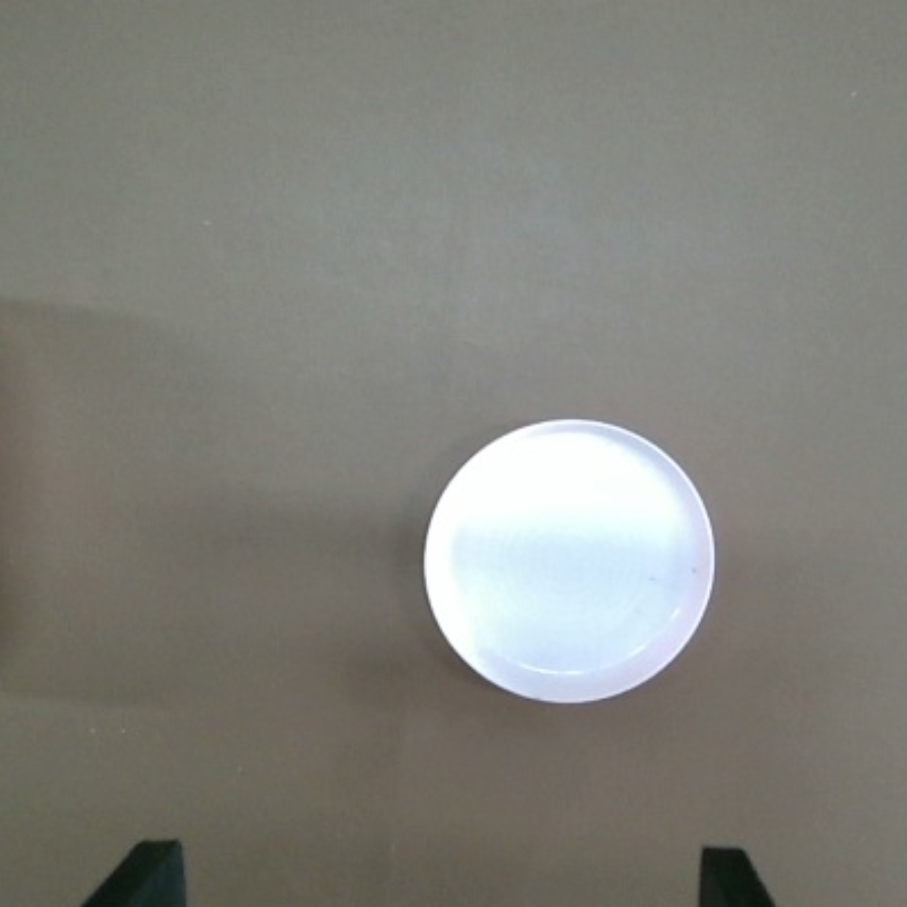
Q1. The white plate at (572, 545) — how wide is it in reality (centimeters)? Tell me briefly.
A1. Width-wise, the white plate at (572, 545) comes in at 18.6 centimeters.

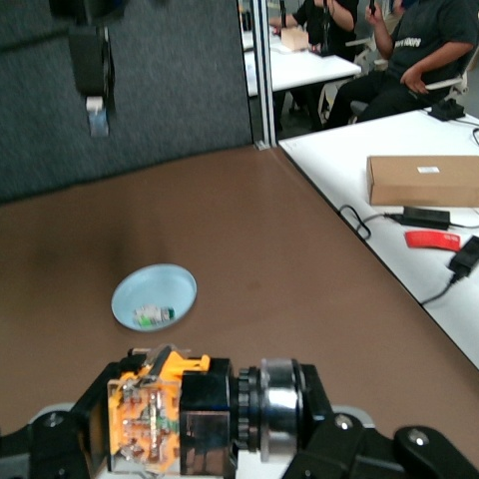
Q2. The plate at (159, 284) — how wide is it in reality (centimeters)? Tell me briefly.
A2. Width-wise, the plate at (159, 284) comes in at 18.0 centimeters.

